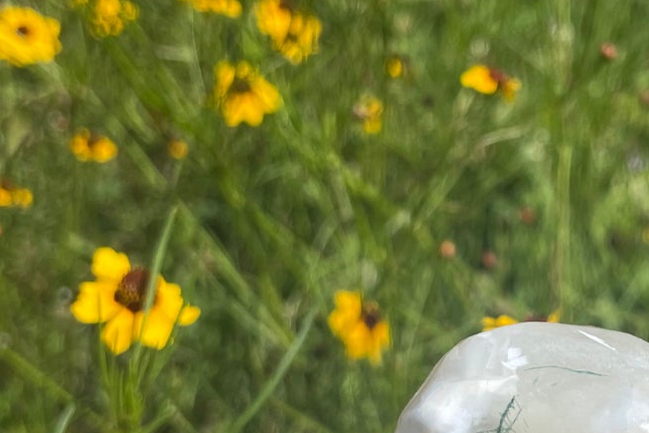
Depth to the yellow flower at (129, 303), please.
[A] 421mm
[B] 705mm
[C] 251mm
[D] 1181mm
[A]
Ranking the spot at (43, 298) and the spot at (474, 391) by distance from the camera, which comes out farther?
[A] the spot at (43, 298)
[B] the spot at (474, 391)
[A]
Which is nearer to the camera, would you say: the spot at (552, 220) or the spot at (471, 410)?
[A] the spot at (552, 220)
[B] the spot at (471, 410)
[B]
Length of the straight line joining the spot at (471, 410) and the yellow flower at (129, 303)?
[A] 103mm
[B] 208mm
[A]
